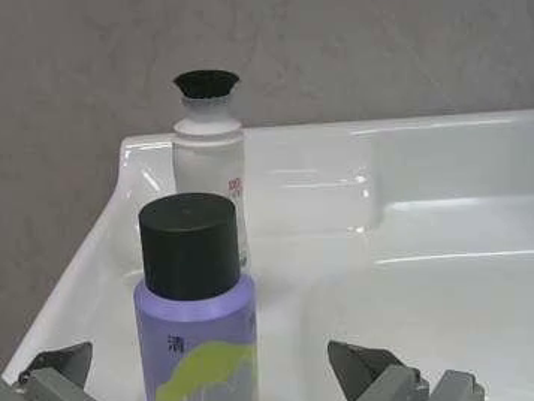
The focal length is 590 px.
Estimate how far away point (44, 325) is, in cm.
29.3
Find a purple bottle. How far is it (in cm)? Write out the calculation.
Pixel: (195, 300)
Edge pixels: (135, 301), (254, 299)
Apparent span = sqrt((254 - 135)^2 + (301 - 299)^2) = 119 px
Real span: about 4.2 cm
Depth = focal length * real span / apparent span = 590 * 4.2 / 119 = 20.8 cm
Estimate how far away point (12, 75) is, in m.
0.52
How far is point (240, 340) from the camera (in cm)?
20.4
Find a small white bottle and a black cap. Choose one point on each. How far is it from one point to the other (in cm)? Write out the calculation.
Small white bottle: pixel (207, 138), depth: about 30.4 cm
Black cap: pixel (187, 229), depth: about 18.9 cm
Offset across the image: about 4.7 cm
Depth offset = 30.4 - 18.9 = 11.5 cm
Distance = sqrt(offset across the image^2 + depth offset^2) = sqrt(4.7^2 + 11.5^2) = 12.4 cm
